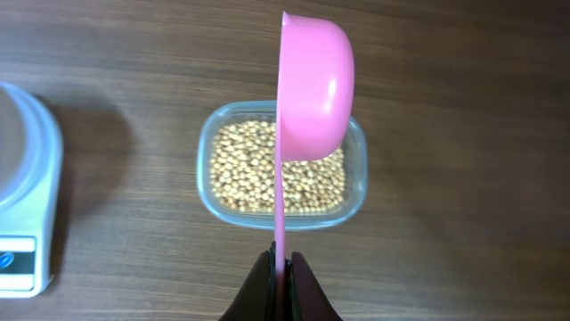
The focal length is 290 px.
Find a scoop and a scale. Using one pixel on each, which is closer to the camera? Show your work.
Scoop: at (315, 87), depth ≈ 10.4 cm
Scale: at (30, 134), depth ≈ 28.5 cm
Compare the depths: 10.4 < 28.5
Closer: scoop
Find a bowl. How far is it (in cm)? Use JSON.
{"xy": [238, 111], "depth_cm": 27.8}
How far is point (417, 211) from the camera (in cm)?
35.2
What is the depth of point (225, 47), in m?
0.361
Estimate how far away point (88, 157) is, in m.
0.327
